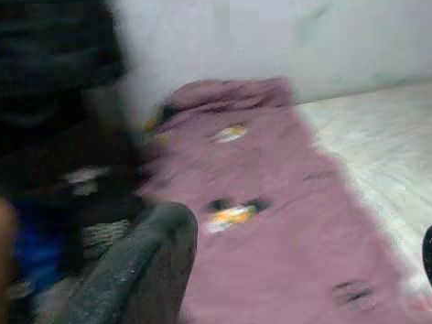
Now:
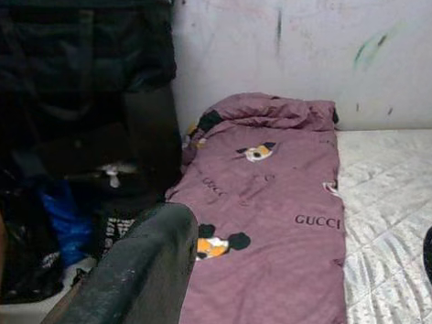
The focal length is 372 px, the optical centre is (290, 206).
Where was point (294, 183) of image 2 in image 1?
[281, 150]
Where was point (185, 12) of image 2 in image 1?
[122, 5]
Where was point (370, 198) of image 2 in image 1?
[353, 150]
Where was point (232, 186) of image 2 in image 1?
[223, 163]
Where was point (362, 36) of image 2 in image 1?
[301, 12]
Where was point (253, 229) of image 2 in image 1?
[265, 193]
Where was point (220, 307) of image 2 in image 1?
[272, 256]
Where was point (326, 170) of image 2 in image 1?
[303, 136]
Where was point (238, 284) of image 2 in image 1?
[277, 236]
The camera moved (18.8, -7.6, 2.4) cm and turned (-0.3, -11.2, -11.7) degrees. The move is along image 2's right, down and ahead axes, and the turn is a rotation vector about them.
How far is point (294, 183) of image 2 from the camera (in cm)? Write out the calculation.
In image 1: (281, 150)
Lens distortion: small
Corrected for the turn = (281, 150) rotated by (0.3, 11.2, 11.7) degrees = (366, 154)
Shift in x = 366 − 294 = 72 px
Pixels from centre = 366 − 290 = 76 px
Depth = (focal length × move right − pixels from centre × move ahead) ÷ shift = (372 × 18.8 − 76 × 2.4) ÷ 72 = (6993.6 − 182.4) ÷ 72 = 6811.2 ÷ 72 = 94.6 cm
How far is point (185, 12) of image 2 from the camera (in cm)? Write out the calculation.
In image 1: (122, 5)
Lens distortion: small
Corrected for the turn = (122, 5) rotated by (0.3, 11.2, 11.7) degrees = (244, -8)
Shift in x = 244 − 185 = 59 px
Pixels from centre = 244 − 290 = -46 px
Depth = (focal length × move right − pixels from centre × move ahead) ÷ shift = (372 × 18.8 − (-46) × 2.4) ÷ 59 = (6993.6 − (-110.4)) ÷ 59 = 7104 ÷ 59 = 120.4 cm
